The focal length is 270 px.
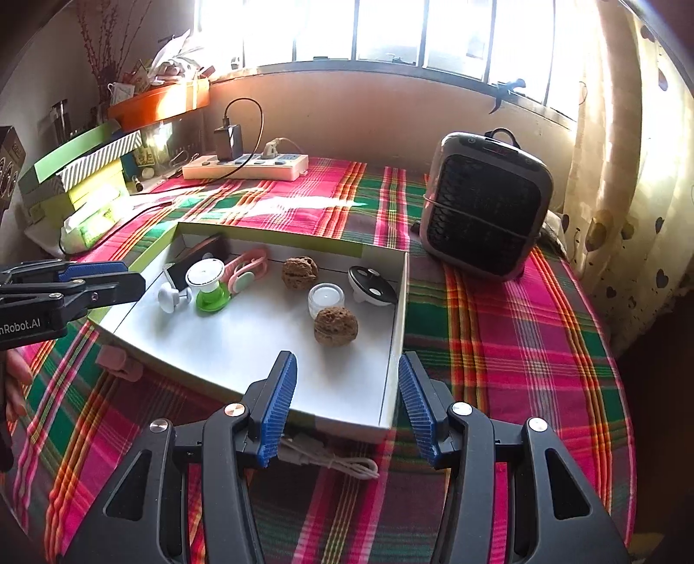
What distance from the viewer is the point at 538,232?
192 millimetres

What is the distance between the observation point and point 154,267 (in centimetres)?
21.9

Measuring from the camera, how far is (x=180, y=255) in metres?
0.254

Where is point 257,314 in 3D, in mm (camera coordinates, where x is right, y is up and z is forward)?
(-70, -19, 204)

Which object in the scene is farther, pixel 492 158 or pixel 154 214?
pixel 154 214

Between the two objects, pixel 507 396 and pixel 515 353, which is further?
pixel 515 353

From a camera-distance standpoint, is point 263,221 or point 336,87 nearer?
point 263,221

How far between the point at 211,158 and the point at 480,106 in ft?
1.825

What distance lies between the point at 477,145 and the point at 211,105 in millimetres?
657

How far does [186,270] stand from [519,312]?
0.317 meters

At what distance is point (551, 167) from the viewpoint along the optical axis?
40.6 centimetres

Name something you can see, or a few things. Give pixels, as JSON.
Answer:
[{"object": "white cable", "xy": [330, 460]}]

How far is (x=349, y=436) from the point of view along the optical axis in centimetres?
13.3

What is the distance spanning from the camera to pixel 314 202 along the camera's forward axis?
34.7cm

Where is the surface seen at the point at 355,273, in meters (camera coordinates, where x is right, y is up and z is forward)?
(0.008, 0.014, 0.209)

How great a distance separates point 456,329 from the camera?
0.674ft

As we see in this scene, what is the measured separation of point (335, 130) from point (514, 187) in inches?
17.86

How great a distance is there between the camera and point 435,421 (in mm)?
71
